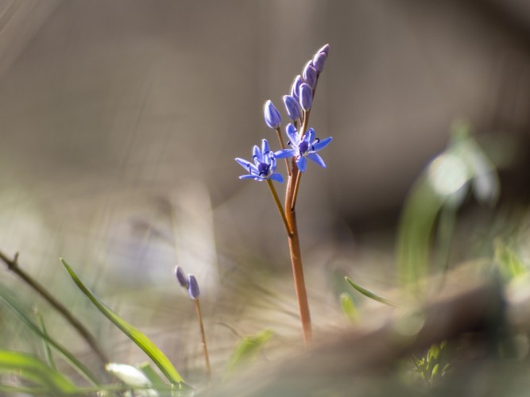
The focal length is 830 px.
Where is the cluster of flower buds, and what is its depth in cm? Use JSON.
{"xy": [295, 116], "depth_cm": 29.7}
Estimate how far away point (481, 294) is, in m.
0.26
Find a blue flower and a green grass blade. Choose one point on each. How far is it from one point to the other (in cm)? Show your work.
Blue flower: pixel (303, 148), depth ≈ 28.4 cm
Green grass blade: pixel (130, 331), depth ≈ 28.3 cm
Offset across the image ≈ 8.6 cm
Depth offset = 28.4 − 28.3 = 0.1 cm
Distance = √(offset across the image² + depth offset²) = √(8.6² + 0.1²) = 8.6 cm
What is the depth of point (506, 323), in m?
0.25
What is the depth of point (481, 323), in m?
0.26
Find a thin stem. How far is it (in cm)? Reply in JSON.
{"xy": [298, 259], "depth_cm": 29.1}
